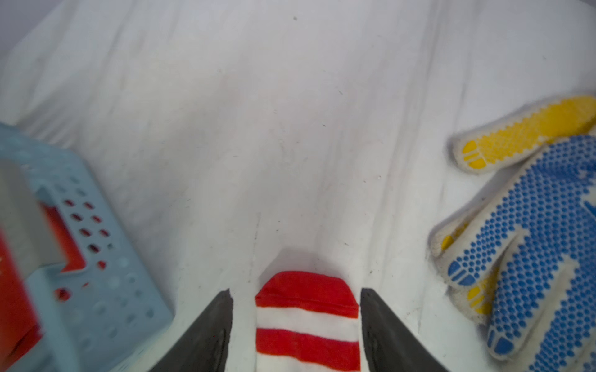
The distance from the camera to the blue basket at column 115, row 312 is 132 millimetres.
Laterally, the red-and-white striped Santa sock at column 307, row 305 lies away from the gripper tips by 9 millimetres to the right.
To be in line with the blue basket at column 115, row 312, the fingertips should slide 114 millimetres to the left.
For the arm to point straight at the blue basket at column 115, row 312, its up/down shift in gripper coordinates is 40 millimetres down.
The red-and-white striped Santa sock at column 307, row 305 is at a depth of 152 millimetres.
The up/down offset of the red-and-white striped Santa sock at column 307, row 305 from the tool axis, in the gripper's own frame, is 56 millimetres down.
